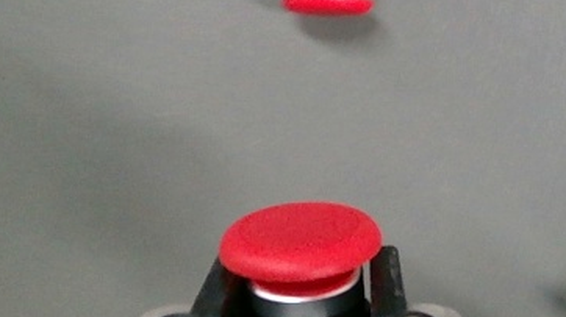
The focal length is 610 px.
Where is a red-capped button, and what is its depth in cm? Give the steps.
Pixel: (300, 250)
Endpoints: (219, 250), (377, 250)
Span in pixels = 377 − 219 = 158 px
True span ≈ 3.9 cm
Distance from the camera = focal length × true span / span in pixels = 610 × 3.9 / 158 = 15.1 cm
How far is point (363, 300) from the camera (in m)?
0.152
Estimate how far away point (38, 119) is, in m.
0.283
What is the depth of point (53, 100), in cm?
28.2
